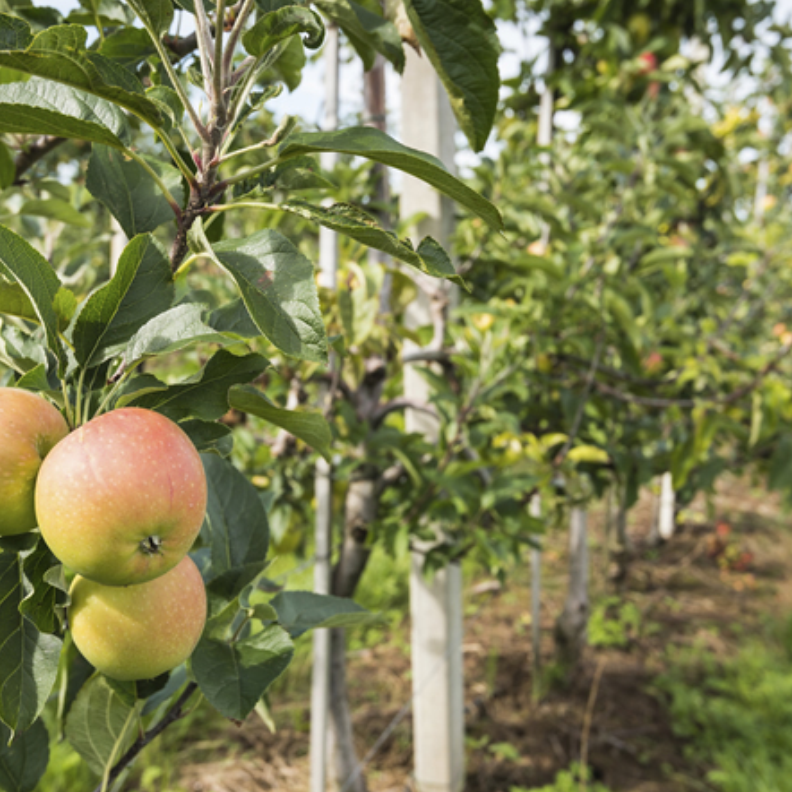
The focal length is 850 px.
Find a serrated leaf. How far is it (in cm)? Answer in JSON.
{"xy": [27, 113], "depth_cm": 34.4}
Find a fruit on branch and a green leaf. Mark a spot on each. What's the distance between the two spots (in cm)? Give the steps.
Fruit on branch: pixel (122, 497), depth: about 34.2 cm
Green leaf: pixel (395, 160), depth: about 37.1 cm
Gap in the image plane: about 18.2 cm
Depth gap = 37.1 - 34.2 = 2.9 cm
Total distance = sqrt(gap in the image plane^2 + depth gap^2) = sqrt(18.2^2 + 2.9^2) = 18.4 cm
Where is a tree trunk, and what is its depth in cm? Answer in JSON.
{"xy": [341, 717], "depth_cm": 138.2}
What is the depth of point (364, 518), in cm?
117.0
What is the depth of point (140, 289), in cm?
39.2
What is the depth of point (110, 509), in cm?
33.9
